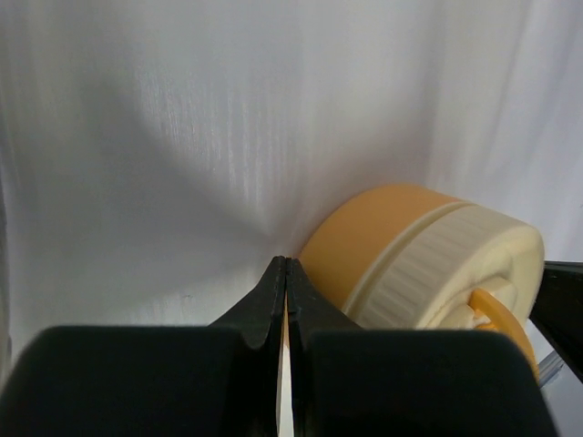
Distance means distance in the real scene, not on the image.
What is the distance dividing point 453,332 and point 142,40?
0.103 metres

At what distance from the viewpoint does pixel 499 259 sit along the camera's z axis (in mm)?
136

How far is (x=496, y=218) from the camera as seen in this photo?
0.456 ft

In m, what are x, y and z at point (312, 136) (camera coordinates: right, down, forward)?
(0.008, -0.034, 0.140)

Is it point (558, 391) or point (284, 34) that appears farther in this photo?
point (558, 391)

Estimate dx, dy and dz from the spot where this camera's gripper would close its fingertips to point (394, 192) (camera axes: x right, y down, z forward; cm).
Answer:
(4.8, -3.3, 1.2)

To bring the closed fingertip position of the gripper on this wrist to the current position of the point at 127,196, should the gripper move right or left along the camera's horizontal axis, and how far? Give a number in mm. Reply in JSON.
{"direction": "left", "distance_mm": 49}

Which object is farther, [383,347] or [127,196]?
[127,196]

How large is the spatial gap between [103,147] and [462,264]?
0.393 feet

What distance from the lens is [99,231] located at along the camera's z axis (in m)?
0.109

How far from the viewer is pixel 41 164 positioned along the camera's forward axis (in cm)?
9.4

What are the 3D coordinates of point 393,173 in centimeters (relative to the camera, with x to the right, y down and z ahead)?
(5.0, -2.4, 17.6)

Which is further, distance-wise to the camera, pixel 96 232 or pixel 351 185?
pixel 351 185

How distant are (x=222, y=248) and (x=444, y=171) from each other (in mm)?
136

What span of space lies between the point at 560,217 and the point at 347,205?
301 millimetres

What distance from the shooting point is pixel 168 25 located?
3.85 inches

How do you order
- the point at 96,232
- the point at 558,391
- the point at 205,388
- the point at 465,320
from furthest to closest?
the point at 558,391 → the point at 465,320 → the point at 96,232 → the point at 205,388

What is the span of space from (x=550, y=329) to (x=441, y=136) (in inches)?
4.48

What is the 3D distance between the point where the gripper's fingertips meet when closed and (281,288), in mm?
40

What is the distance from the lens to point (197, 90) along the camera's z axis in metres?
0.109

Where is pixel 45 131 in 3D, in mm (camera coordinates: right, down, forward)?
(-65, -24, 91)

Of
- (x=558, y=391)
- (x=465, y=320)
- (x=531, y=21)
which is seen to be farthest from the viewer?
(x=558, y=391)

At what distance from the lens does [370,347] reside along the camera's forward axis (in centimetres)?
3.2

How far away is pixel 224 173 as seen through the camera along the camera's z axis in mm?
125

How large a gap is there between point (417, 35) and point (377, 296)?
11.1 cm

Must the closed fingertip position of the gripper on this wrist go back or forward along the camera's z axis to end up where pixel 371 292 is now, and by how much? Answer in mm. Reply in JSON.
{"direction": "back", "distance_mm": 22}

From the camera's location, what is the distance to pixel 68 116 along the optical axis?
93 millimetres
